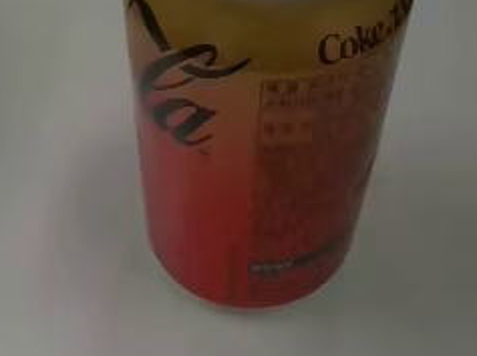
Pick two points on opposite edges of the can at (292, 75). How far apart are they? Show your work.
Real size ≈ 5.9 cm
Opposite edges: (133, 75), (393, 75)
Apparent size = 393 - 133 = 260 px
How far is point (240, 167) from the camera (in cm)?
18.2
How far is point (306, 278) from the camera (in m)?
0.23
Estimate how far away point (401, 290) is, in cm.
24.3
